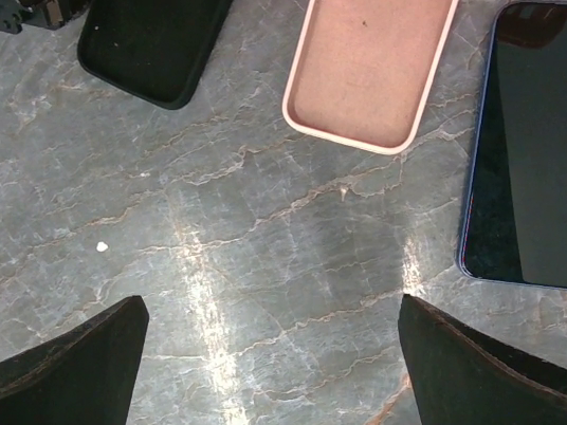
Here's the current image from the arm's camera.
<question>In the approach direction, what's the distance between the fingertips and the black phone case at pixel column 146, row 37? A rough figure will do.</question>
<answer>19 cm.</answer>
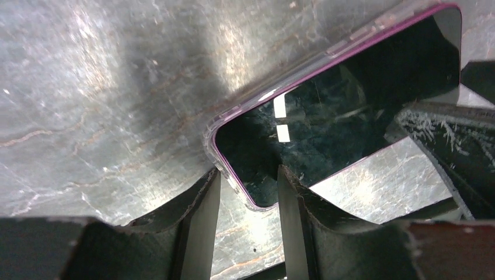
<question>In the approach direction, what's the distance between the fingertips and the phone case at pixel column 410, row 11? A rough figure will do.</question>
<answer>6 cm.</answer>
